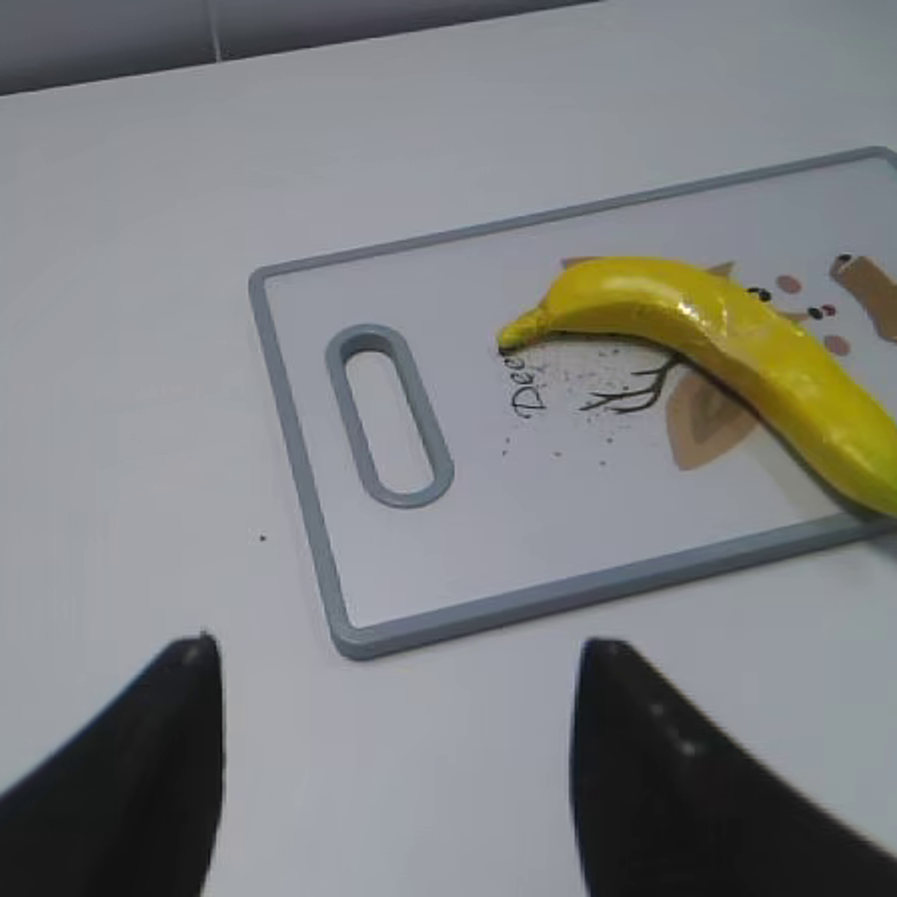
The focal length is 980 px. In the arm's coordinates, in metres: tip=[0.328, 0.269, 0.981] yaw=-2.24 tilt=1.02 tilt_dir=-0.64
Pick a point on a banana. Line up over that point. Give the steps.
Banana: at (665, 301)
Spot straight below the gripper: below the image
Offset right in the image ~ 0.116 m
Offset up in the image ~ 0.279 m
Image right, in the arm's axes = (cos(yaw), sin(yaw)) = (cos(-2.24), sin(-2.24)) = (-0.620, -0.784)
Image up, in the arm's axes = (-sin(yaw), cos(yaw)) = (0.784, -0.620)
Move = offset right * image right + offset up * image up = 0.116 * (-0.620, -0.784) + 0.279 * (0.784, -0.620) = (0.147, -0.264) m
Goal = tip + move = (0.328, 0.269) + (0.147, -0.264) = (0.475, 0.005) m
Length of the move = sqrt(0.147**2 + (-0.264)**2) = 0.302 m
Lined up before moving (within 0.02 m)? 0.302 >= 0.02, so no
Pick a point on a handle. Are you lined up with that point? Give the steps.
Handle: at (363, 339)
Spot straight below the gripper: below the image
Offset right in the image ~ -0.022 m
Offset up in the image ~ 0.292 m
Image right, in the arm's axes = (cos(yaw), sin(yaw)) = (cos(-2.24), sin(-2.24)) = (-0.620, -0.784)
Image up, in the arm's axes = (-sin(yaw), cos(yaw)) = (0.784, -0.620)
Move = offset right * image right + offset up * image up = -0.022 * (-0.620, -0.784) + 0.292 * (0.784, -0.620) = (0.243, -0.164) m
Goal = tip + move = (0.328, 0.269) + (0.243, -0.164) = (0.571, 0.105) m
Length of the move = sqrt(0.243**2 + (-0.164)**2) = 0.293 m
Lined up (within 0.02 m)? 0.293 >= 0.02, so no
